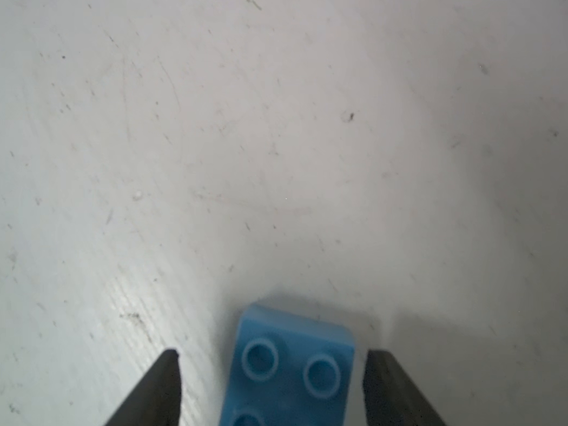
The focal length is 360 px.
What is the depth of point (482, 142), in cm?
12.1
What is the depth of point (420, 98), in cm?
12.4
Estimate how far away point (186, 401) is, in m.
0.114
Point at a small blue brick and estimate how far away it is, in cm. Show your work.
Pixel: (281, 425)
Endpoints: (229, 380), (345, 403)
Apparent span = √((345 − 229)² + (403 − 380)²) = 118 px
Physical span ≈ 3.0 cm
Depth = focal length × physical span / apparent span = 360 × 3.0 / 118 = 9.2 cm
